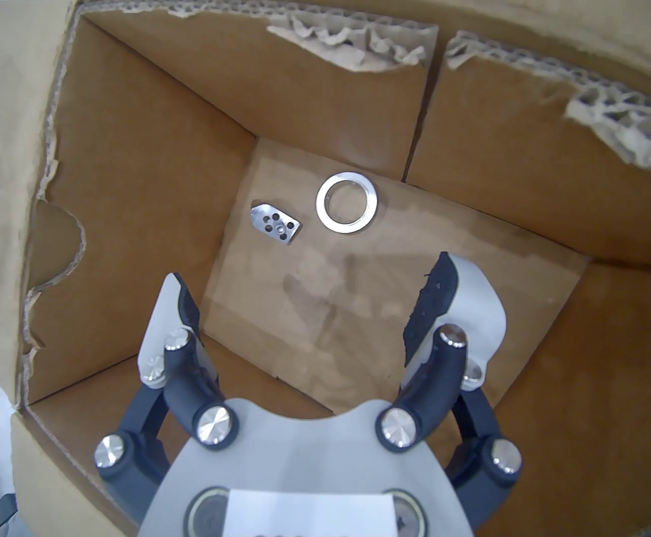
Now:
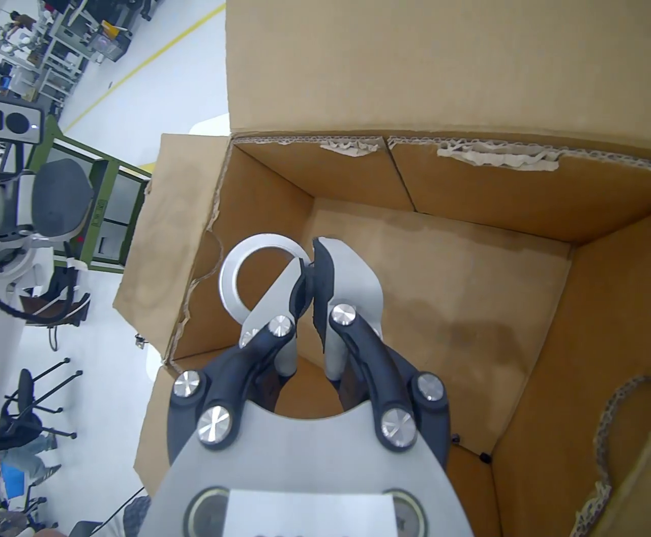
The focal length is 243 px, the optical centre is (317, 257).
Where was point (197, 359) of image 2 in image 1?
[65, 395]
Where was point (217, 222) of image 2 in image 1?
[58, 183]
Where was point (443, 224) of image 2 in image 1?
[439, 206]
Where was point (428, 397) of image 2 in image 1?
on the gripper
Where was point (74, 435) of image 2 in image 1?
out of view
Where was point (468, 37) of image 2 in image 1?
out of view
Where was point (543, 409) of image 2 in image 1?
[525, 455]
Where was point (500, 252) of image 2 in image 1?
[503, 255]
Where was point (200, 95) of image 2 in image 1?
out of view
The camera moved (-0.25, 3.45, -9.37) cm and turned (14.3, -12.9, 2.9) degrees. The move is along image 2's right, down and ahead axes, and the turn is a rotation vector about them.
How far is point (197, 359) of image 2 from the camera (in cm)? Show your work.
In image 1: (65, 395)
Lens distortion: too large to triangulate
Estimated depth: about 24.9 cm
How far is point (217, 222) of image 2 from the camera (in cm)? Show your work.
In image 1: (58, 183)
Lens distortion: too large to triangulate
Estimated depth: about 23.5 cm
